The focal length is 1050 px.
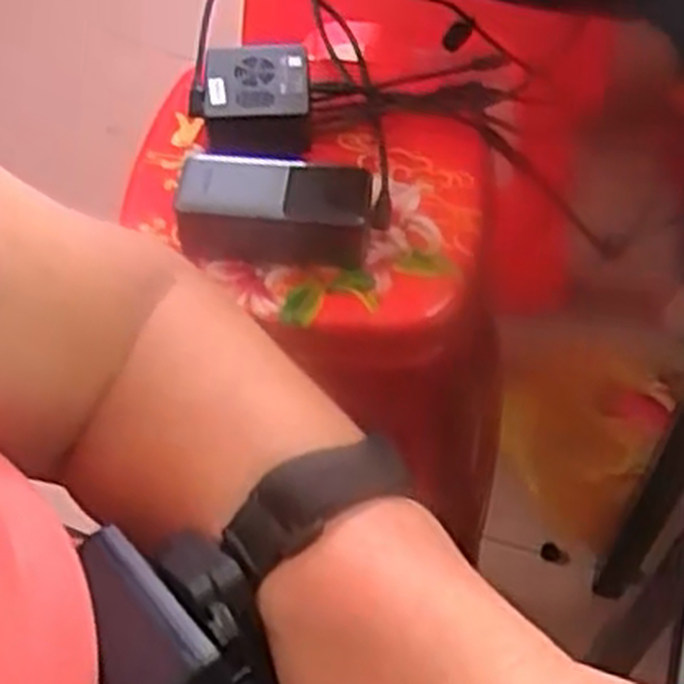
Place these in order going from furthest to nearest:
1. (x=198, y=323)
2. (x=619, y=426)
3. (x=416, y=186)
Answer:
1. (x=619, y=426)
2. (x=416, y=186)
3. (x=198, y=323)

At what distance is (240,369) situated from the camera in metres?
0.356

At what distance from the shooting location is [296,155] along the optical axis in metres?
0.734

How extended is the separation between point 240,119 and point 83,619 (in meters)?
0.520

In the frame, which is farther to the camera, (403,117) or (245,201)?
(403,117)

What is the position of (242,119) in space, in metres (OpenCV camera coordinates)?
(-0.072, -0.161, 0.749)

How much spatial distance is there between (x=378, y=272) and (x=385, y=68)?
0.326 metres

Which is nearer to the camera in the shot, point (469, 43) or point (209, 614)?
point (209, 614)

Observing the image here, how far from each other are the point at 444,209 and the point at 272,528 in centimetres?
48.8

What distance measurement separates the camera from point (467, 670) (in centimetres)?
25.6

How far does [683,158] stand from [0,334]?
2.996 feet

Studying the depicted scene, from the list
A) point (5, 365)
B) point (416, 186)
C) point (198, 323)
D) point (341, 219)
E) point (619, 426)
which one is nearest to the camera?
point (5, 365)

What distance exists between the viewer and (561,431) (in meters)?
0.911

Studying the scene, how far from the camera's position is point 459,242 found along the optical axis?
0.738m

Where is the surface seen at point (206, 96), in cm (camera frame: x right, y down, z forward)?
(-9.9, -17.9, 75.7)

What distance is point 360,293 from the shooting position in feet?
2.347

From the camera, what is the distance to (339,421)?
35.2 cm

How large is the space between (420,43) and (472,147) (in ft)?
0.695

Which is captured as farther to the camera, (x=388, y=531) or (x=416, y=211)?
(x=416, y=211)

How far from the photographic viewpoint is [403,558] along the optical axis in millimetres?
290

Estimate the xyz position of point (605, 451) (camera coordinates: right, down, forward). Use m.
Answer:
(0.230, 0.095, 0.918)

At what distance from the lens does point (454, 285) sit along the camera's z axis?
2.339 ft

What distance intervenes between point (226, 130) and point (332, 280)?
142mm
